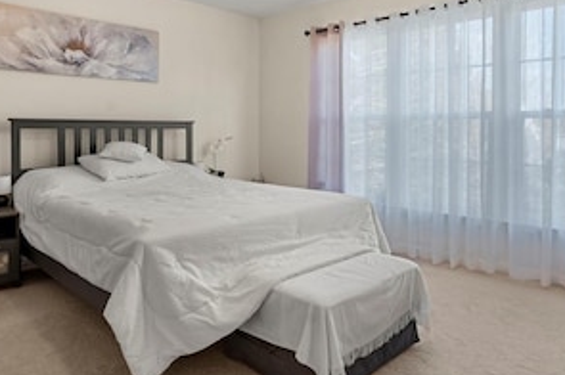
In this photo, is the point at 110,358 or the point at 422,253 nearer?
the point at 110,358

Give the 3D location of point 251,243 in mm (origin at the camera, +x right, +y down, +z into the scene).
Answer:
(-159, 273, 2393)

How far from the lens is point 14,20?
3.50 m

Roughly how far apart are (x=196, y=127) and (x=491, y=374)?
3680 millimetres

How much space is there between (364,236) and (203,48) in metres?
2.98

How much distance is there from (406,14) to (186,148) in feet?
8.44

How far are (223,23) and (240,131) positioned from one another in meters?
1.27

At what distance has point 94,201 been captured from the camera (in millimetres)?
2875

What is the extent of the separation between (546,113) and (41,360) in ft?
11.9

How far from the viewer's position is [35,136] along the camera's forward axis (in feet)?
12.4

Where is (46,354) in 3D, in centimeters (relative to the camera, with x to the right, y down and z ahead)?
(-120, 83, 241)

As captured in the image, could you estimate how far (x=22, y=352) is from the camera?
2.43m

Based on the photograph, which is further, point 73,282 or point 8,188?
point 8,188

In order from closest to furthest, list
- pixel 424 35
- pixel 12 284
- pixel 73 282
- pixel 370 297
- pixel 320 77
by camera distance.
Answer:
pixel 370 297, pixel 73 282, pixel 12 284, pixel 424 35, pixel 320 77

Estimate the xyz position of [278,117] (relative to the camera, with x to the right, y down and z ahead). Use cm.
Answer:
(-5, -87, 536)

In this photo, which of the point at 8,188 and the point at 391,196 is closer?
the point at 8,188

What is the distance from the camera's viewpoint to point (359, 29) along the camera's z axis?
14.5ft

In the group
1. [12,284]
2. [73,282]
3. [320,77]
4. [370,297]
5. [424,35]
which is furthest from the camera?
[320,77]

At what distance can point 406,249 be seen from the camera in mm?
4279

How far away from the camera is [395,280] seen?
90.5 inches

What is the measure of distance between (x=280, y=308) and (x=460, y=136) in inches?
99.0

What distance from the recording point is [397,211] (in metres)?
4.31

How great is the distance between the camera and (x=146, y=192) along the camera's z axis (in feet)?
10.7
